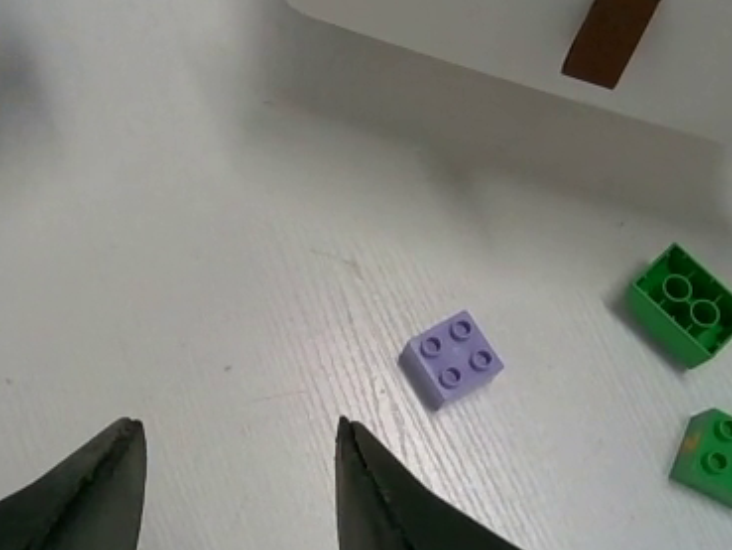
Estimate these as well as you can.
How broad is the purple lego located at (451, 360)? Roughly is fine.

4 cm.

Straight-line distance, the small green lego located at (729, 455) to the purple lego located at (451, 360)? Roughly is fine.

12 cm.

How far does the small green lego located at (729, 455) lie from the point of view of this shot? Roughly is fine.

33 cm.

What distance separates the purple lego located at (451, 360) from the camera? Roughly is fine.

34 cm.

